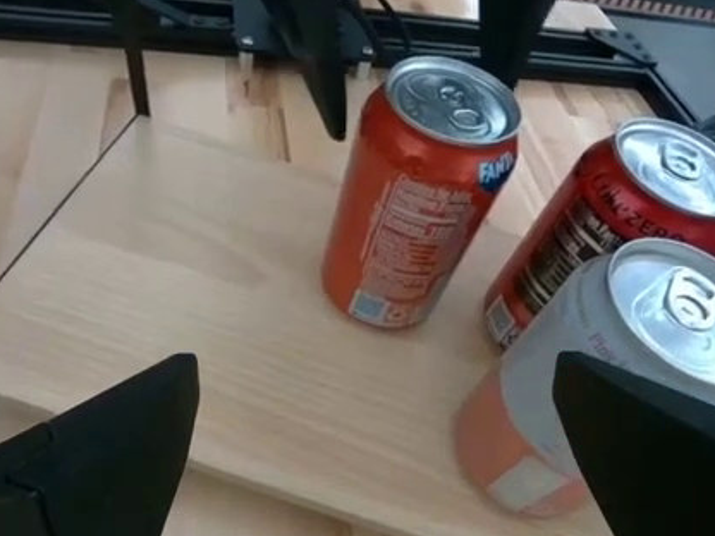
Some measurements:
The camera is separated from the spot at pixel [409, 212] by 23.9 cm.
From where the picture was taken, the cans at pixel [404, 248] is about 25.5 cm away.
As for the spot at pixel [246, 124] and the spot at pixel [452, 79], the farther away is the spot at pixel [246, 124].
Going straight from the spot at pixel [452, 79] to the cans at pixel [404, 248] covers 7.4 cm.
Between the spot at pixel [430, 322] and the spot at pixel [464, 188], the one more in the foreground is the spot at pixel [464, 188].
